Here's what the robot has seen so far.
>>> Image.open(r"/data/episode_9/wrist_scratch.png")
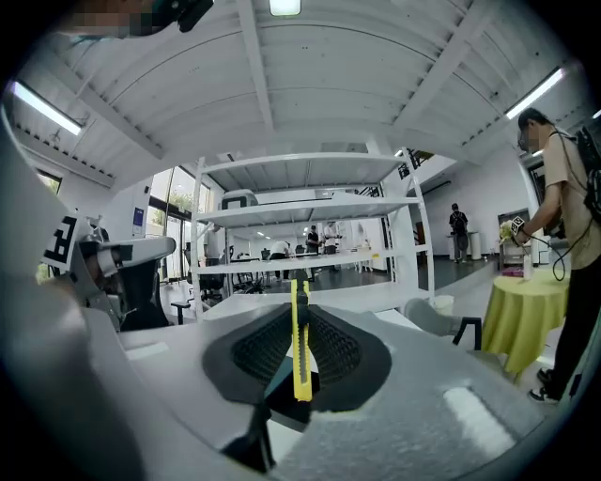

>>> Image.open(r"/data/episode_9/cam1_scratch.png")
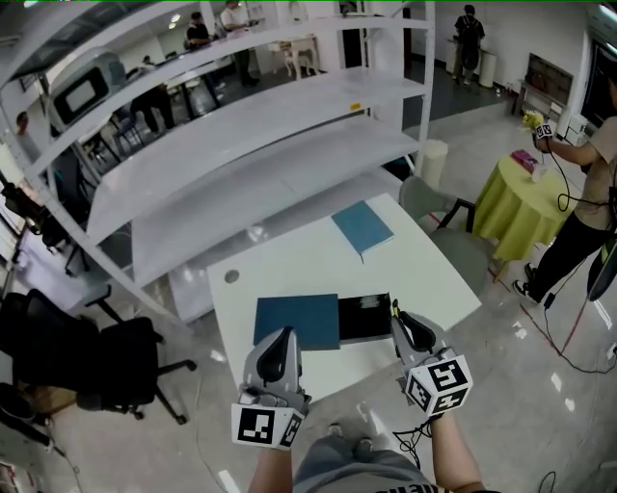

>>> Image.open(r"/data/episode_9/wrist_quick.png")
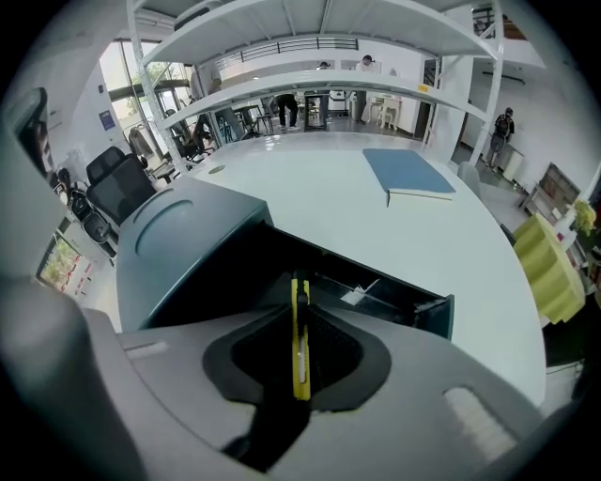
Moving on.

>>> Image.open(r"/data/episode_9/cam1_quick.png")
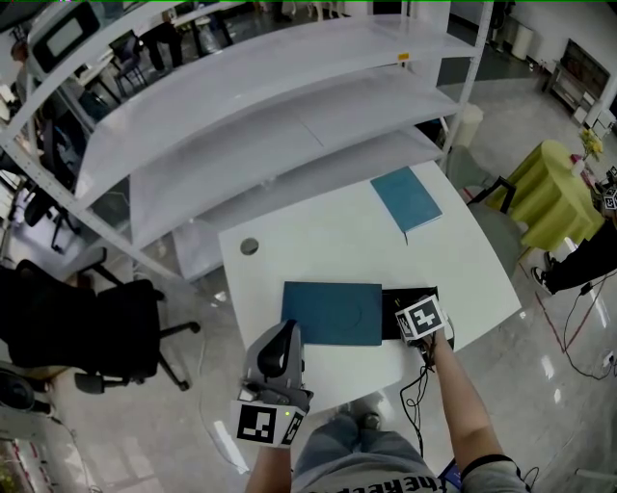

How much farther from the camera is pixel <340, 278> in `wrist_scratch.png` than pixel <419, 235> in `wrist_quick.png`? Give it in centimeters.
325 centimeters

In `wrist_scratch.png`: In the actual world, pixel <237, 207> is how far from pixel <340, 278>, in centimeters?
307 centimeters

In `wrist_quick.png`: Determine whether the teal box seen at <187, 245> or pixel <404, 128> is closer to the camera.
The teal box seen at <187, 245>

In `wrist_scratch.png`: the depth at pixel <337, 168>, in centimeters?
124 centimeters

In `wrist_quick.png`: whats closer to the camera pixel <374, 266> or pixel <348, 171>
Pixel <374, 266>

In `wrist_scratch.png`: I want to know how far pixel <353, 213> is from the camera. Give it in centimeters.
134 centimeters

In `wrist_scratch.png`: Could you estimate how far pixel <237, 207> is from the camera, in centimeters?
110 centimeters

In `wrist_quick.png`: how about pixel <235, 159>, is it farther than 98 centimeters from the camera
No

